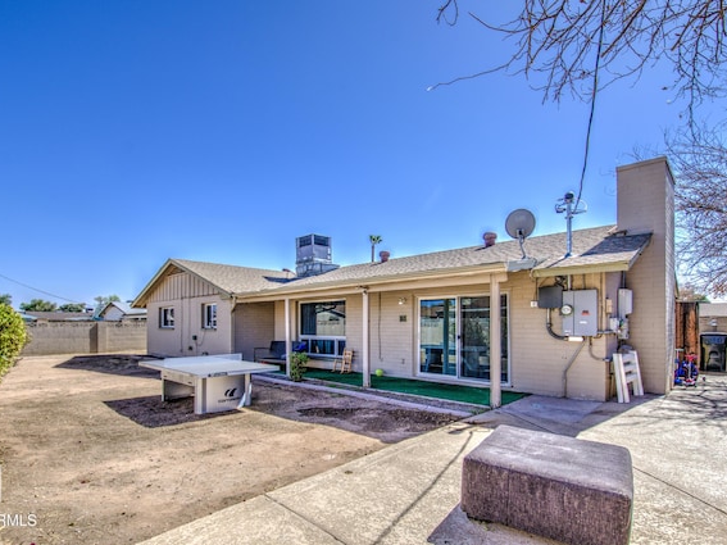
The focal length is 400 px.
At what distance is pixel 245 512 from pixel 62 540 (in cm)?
121

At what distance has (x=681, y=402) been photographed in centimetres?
724

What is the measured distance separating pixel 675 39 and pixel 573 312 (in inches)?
221

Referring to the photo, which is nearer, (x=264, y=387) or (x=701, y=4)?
(x=701, y=4)

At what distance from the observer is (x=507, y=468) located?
2768 mm

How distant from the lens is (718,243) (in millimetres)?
8371

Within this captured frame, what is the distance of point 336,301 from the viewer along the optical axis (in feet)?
38.1

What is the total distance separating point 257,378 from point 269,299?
2243 millimetres

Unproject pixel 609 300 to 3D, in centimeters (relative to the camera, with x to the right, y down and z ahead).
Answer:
(458, 53, 752)

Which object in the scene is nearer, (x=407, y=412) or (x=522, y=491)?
(x=522, y=491)

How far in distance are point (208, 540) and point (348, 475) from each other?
1467 millimetres

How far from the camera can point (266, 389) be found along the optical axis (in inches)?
357

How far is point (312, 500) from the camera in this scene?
10.6ft

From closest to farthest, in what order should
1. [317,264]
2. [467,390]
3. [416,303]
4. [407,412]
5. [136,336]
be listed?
[407,412] < [467,390] < [416,303] < [317,264] < [136,336]

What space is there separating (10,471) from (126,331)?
63.8ft

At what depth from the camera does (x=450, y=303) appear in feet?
30.2

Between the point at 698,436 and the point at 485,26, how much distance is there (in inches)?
222

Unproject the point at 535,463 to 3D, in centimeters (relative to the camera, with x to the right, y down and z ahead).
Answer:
(120, 134, 281)

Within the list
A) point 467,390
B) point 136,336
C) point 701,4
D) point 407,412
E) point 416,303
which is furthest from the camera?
point 136,336

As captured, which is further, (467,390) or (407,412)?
(467,390)

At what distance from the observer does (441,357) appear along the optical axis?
30.9ft

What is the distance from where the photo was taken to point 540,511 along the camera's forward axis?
104 inches

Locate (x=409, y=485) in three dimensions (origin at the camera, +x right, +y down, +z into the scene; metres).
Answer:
(0.41, 1.89, 3.55)
